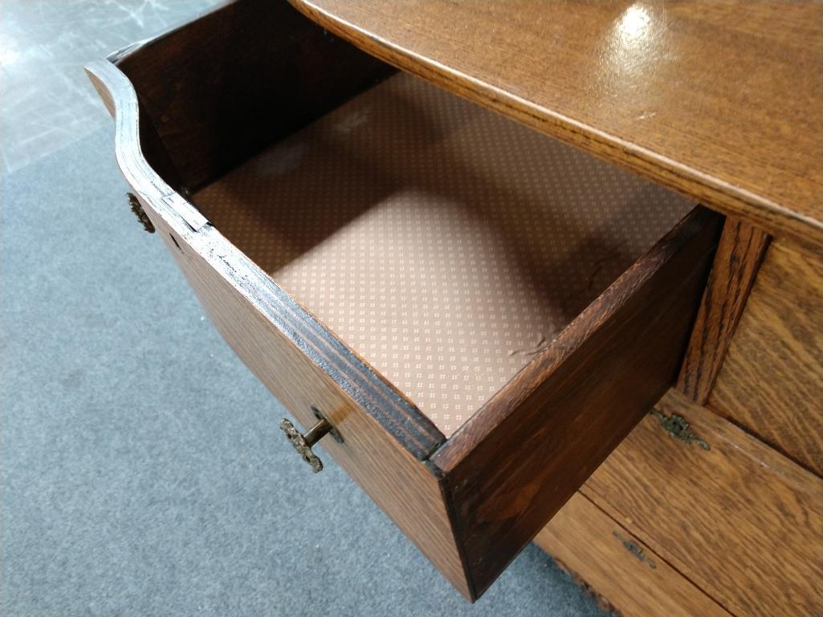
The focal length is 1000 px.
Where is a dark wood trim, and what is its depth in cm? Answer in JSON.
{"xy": [263, 285], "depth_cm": 72.9}
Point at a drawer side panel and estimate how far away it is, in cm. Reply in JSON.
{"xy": [573, 402], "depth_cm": 72.1}
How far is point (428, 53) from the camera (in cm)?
80.9
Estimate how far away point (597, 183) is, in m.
0.999
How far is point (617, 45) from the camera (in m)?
0.781
